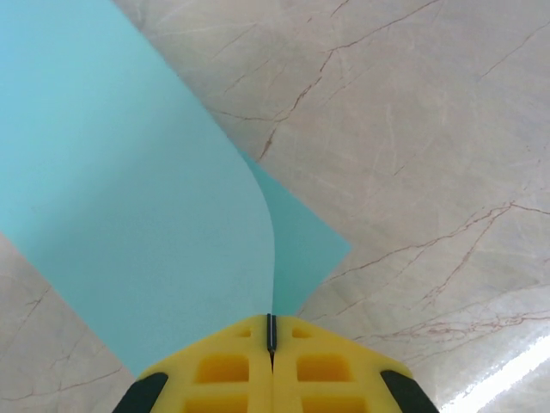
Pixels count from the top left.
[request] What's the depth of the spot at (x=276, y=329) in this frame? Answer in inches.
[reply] 3.1 inches
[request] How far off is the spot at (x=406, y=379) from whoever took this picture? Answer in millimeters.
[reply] 59 millimeters
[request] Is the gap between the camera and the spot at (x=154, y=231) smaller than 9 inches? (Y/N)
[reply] Y
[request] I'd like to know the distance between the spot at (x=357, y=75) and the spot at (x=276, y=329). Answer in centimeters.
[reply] 10.1 centimeters
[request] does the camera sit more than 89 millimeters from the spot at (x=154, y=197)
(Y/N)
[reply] Y
